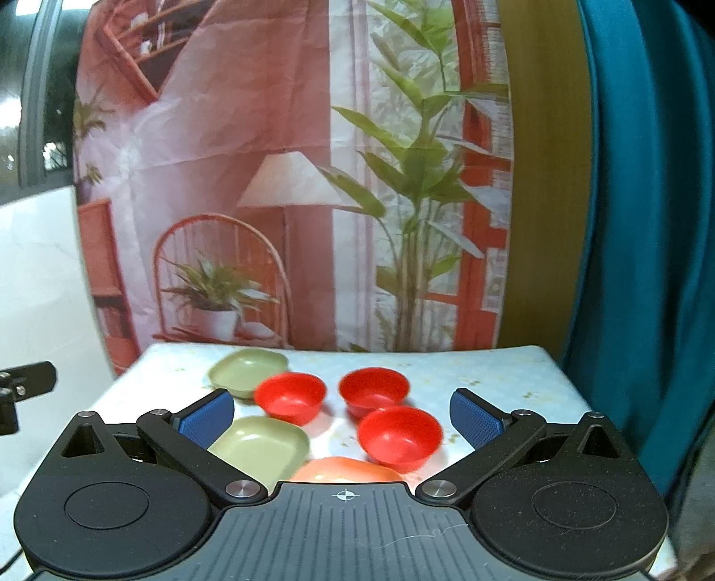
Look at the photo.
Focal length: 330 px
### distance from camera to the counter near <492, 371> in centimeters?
From where the picture was taken, the counter near <492, 371> is about 64.3 cm away.

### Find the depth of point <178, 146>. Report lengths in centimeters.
From where the picture was taken, point <178, 146> is about 69.4 cm away.

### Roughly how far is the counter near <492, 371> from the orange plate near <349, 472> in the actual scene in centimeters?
A string stretched from the counter near <492, 371> to the orange plate near <349, 472> would measure 39.8 cm.

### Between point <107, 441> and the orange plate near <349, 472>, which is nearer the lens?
For the orange plate near <349, 472> versus point <107, 441>, closer to the camera is point <107, 441>.

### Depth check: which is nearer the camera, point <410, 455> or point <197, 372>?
Checking point <410, 455> against point <197, 372>, the one with less depth is point <410, 455>.

